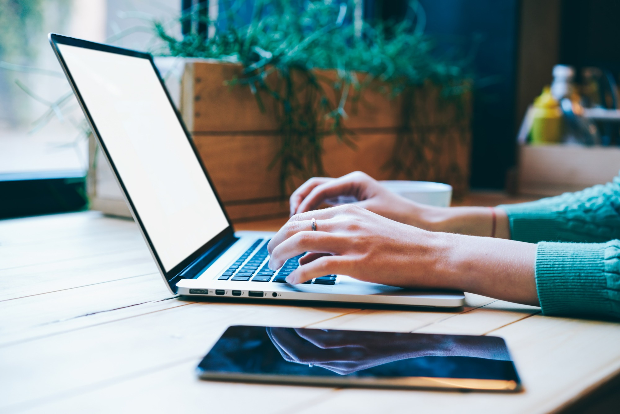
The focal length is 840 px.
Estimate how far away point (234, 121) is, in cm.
98.3
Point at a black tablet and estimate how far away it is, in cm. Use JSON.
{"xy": [361, 358], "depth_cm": 50.9}
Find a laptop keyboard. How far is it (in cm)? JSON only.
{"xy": [263, 270], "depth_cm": 65.2}
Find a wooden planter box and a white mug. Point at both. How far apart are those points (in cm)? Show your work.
Wooden planter box: at (259, 139), depth ≈ 102.5 cm
White mug: at (410, 192), depth ≈ 88.6 cm
Gap in the image plane ≈ 18.0 cm
Depth gap = 102.5 - 88.6 = 13.9 cm
Total distance = √(gap in the image plane² + depth gap²) = √(18.0² + 13.9²) = 22.7 cm
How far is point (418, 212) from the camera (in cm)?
81.8
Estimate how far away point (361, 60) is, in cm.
119.2
